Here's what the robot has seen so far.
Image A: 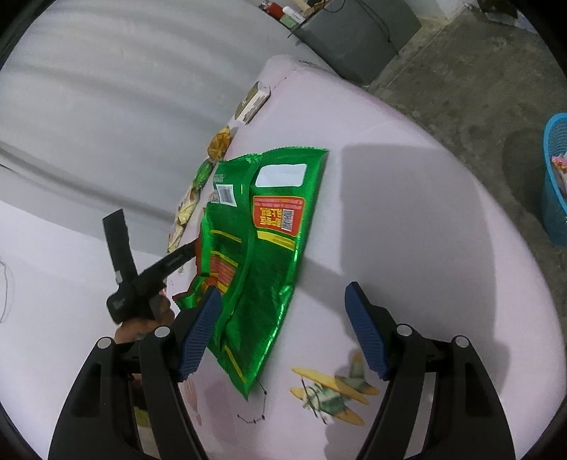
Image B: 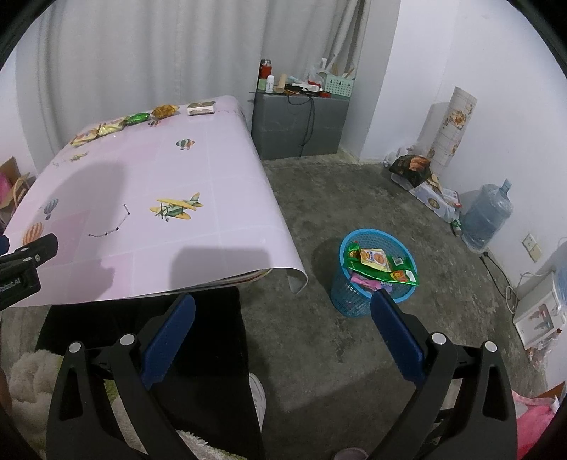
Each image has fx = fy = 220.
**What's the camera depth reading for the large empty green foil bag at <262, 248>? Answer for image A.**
185 mm.

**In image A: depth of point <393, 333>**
72 mm.

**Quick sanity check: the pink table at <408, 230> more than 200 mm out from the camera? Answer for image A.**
No.

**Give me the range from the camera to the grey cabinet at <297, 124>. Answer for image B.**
1124 mm.

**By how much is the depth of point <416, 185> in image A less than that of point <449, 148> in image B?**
906 mm.

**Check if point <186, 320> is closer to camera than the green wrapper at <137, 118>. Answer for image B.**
Yes.

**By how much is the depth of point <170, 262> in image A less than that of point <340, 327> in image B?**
428 mm.

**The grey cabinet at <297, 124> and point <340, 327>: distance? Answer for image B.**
1046 mm.

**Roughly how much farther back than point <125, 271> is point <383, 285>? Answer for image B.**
323 mm.

